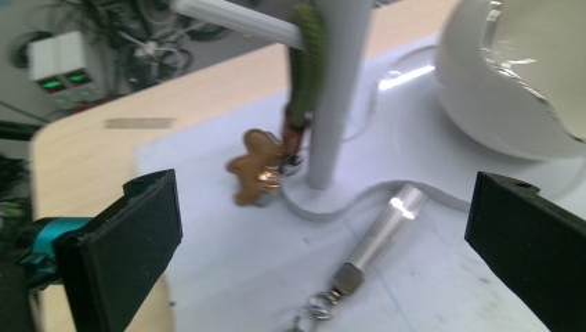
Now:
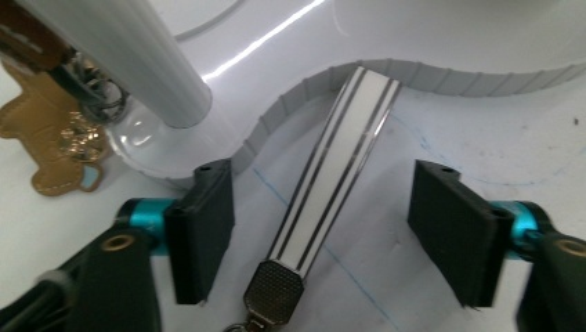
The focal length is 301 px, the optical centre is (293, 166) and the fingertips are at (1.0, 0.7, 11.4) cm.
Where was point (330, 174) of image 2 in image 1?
[387, 229]
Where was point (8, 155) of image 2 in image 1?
[217, 179]
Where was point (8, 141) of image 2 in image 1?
[228, 174]
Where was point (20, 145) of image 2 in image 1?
[235, 177]
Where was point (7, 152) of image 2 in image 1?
[217, 177]
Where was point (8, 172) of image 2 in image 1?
[219, 187]
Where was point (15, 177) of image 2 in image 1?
[222, 191]
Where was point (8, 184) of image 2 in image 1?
[218, 195]
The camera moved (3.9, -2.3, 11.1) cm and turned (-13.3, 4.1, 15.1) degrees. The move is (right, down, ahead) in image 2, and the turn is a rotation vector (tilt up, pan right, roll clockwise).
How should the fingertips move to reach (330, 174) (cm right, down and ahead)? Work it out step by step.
Same point in image 1: (387, 229)
Lens distortion: small
Corrected for the turn = (387, 229) rotated by (13.3, -4.1, -15.1) degrees = (367, 136)
Shift in y = 136 − 174 = -38 px
Pixels from centre = 136 − 166 = -30 px
Depth = (focal length × move down − pixels from centre × move ahead) / shift = (301 × (-2.3) − (-30) × 11.1) / (-38) = (-692.3 − (-333)) / (-38) = -359.3 / (-38) = 9.5 cm
Right of the camera = (x − centre x) × depth / focal length = (330 − 293) × 9.5 / 301 = 1.2 cm
Down from the camera = (y − centre y) × depth / focal length = (174 − 166) × 9.5 / 301 = 0.3 cm
From the fingertips = (right, down, depth) − fingertips = (1.2, 0.3, 9.5) − (1.0, 0.7, 11.4) = (0.2, -0.4, -1.9) cm
Would closing now pinch that exact spot? maybe
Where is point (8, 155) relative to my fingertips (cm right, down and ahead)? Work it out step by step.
Same point in image 1: (217, 179)
Lens distortion: small
Corrected for the turn = (217, 179) rotated by (13.3, -4.1, -15.1) degrees = (190, 132)
Shift in x = 190 − 8 = 182 px
Pixels from centre = 190 − 293 = -103 px
Depth = (focal length × move right − pixels from centre × move ahead) / shift = (301 × 3.9 − (-103) × 11.1) / 182 = (1173.9 − (-1143.3)) / 182 = 2317.2 / 182 = 12.7 cm
Right of the camera = (x − centre x) × depth / focal length = (8 − 293) × 12.7 / 301 = -12.0 cm
Down from the camera = (y − centre y) × depth / focal length = (155 − 166) × 12.7 / 301 = -0.5 cm
From the fingertips = (right, down, depth) − fingertips = (-12.0, -0.5, 12.7) − (1.0, 0.7, 11.4) = (-13.0, -1.2, 1.3) cm
Would closing now pinch that exact spot? no
